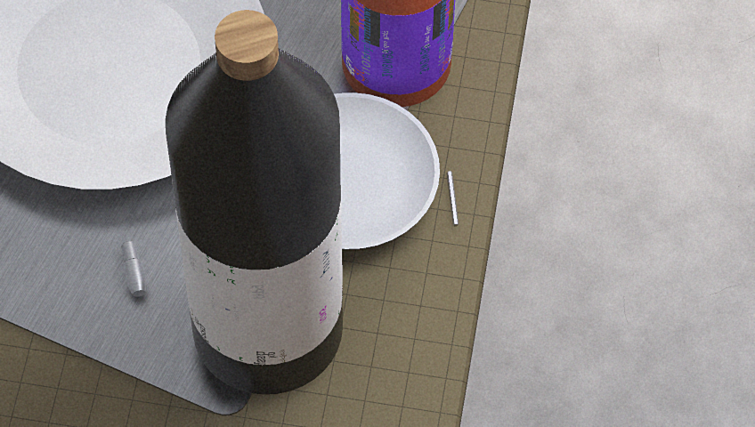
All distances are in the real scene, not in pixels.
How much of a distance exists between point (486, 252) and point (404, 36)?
139 millimetres

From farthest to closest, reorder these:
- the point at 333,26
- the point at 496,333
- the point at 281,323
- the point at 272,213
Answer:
the point at 496,333 → the point at 333,26 → the point at 281,323 → the point at 272,213

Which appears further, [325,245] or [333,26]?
[333,26]

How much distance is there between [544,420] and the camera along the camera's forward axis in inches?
85.42

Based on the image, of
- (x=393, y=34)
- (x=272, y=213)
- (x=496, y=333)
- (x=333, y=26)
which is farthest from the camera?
(x=496, y=333)

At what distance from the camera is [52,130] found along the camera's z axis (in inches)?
59.25

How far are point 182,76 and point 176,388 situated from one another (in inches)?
8.26

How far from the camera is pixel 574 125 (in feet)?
7.60

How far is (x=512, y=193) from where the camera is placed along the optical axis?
7.481 ft

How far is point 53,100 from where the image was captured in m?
1.51

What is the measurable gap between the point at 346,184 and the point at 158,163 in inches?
4.47

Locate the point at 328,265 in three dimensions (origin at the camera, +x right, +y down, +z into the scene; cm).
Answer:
(-2.6, 2.8, 132.9)

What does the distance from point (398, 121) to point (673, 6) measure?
3.076ft

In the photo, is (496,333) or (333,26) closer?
(333,26)

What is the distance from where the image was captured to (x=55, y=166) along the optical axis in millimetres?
1477

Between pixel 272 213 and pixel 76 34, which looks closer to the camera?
pixel 272 213

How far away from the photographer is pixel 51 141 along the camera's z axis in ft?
4.91

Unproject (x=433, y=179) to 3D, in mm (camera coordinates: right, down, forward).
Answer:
(33, -20, 1472)

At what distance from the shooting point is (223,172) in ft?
3.99

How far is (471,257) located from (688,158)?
864mm

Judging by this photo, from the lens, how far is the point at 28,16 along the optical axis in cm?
154.2

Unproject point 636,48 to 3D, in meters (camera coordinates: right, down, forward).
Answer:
(0.247, -0.158, 2.358)

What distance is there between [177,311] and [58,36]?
20.6 cm
